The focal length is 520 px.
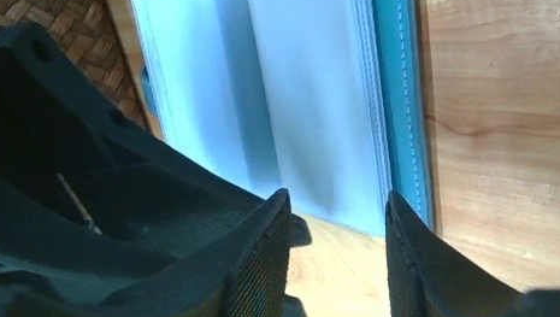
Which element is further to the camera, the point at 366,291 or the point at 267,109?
the point at 366,291

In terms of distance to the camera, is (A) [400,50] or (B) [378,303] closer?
(A) [400,50]

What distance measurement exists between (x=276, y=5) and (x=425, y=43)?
1.93 inches

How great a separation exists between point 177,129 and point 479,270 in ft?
0.566

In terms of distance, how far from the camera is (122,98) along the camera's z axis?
31.4 cm

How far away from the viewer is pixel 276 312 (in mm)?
121

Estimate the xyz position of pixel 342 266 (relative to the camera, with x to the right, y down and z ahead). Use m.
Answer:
(0.028, 0.047, 0.227)

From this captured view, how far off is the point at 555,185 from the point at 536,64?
3.5 centimetres

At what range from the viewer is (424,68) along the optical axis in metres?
0.158

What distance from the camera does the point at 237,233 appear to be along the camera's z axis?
112 mm

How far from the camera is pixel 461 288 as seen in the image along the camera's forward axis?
3.02 inches

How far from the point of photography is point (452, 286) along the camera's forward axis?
0.078 meters

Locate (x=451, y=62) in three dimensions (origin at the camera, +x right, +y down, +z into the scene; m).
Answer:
(0.052, -0.029, 0.150)

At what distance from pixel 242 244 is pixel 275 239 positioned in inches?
0.56

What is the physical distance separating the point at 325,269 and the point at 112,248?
0.110 m

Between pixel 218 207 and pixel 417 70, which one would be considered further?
pixel 218 207

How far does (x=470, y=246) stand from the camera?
6.66 inches

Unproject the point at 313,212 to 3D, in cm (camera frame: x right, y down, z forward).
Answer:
(1.4, 2.1, 20.7)

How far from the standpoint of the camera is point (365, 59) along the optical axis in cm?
15.6

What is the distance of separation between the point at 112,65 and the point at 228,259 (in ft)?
0.794

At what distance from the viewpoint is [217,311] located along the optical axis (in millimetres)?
74

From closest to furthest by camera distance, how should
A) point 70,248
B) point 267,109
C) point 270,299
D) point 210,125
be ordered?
point 270,299 → point 70,248 → point 267,109 → point 210,125

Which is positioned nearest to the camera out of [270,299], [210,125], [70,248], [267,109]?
[270,299]
